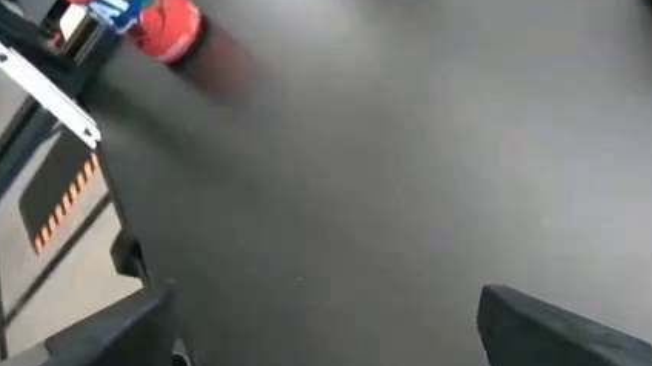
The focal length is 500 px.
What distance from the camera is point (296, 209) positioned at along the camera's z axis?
0.336 meters

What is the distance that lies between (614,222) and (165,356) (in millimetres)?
212

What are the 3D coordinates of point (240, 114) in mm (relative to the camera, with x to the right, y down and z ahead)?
(-70, -55, 405)

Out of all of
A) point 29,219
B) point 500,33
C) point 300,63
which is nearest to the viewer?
point 500,33

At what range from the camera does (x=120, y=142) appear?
0.498m

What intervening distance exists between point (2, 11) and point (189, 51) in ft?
0.739

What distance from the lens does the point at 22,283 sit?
2201 mm

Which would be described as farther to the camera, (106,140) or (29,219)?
(29,219)

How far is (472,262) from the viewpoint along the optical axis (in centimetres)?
25.9

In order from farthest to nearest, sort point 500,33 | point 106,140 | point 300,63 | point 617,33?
point 106,140, point 300,63, point 500,33, point 617,33

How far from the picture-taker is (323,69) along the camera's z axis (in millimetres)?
370

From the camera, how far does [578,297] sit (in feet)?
0.746

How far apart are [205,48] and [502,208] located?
32.5cm

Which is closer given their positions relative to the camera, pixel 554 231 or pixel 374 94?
pixel 554 231

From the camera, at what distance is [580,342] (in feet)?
0.255

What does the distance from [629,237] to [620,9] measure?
119 mm

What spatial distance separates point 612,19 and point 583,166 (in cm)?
8.0

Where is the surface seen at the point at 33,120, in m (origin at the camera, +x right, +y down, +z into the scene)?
(-0.371, -0.079, 0.602)

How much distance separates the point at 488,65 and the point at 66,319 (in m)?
2.039

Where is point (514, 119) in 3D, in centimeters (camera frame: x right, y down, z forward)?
(9.9, -3.3, 27.6)

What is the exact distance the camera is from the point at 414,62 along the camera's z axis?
327mm

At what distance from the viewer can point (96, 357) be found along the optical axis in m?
0.065

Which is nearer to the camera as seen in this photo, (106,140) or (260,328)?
(260,328)
